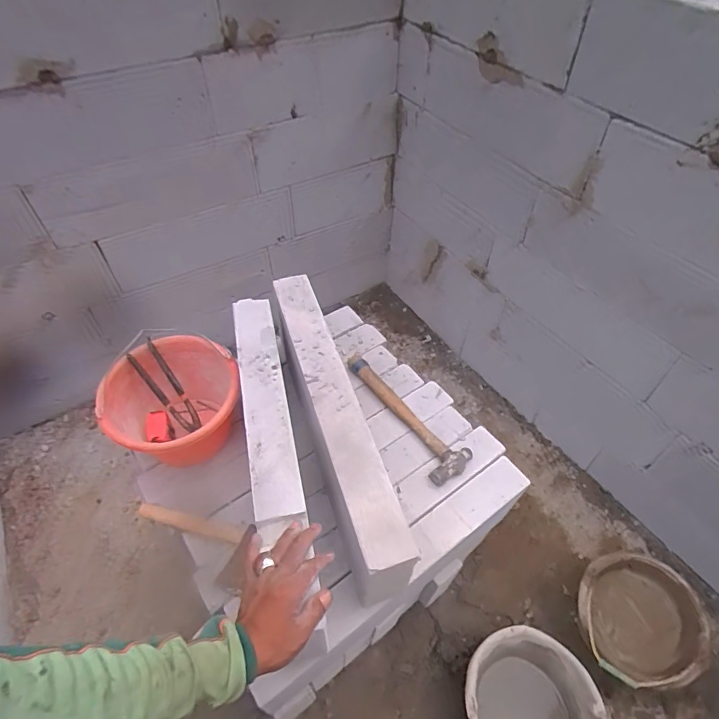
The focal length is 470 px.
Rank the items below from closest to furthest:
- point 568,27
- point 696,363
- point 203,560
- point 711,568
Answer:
point 203,560 < point 568,27 < point 696,363 < point 711,568

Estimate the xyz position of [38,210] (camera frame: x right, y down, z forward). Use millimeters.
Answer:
(-808, -376, 1174)

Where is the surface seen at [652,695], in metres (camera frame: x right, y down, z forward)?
(0.708, 0.813, 1.127)

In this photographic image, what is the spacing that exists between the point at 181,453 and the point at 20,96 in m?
0.884

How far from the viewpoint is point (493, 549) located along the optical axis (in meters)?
1.419

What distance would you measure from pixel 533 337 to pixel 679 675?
87.9cm

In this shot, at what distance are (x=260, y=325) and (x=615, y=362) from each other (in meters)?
0.932

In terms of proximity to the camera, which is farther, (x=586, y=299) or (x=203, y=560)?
(x=586, y=299)

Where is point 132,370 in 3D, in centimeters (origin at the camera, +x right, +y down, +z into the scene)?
(-42.6, 2.1, 87.4)

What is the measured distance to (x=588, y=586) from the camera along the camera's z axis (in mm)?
1091

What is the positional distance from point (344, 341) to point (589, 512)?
3.080 feet

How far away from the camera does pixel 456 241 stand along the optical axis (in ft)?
4.896

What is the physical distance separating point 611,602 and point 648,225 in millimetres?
899

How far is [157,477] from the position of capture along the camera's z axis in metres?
0.886

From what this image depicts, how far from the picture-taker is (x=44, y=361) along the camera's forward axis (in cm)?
144.8

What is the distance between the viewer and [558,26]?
94.2 centimetres

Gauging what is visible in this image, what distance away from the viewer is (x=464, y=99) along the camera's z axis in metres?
1.262

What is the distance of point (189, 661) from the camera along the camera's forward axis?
47.0 cm

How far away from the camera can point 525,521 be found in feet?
4.720

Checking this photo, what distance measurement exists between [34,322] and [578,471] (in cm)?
170.3

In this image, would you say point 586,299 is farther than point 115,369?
Yes

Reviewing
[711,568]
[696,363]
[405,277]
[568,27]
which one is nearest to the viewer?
[568,27]
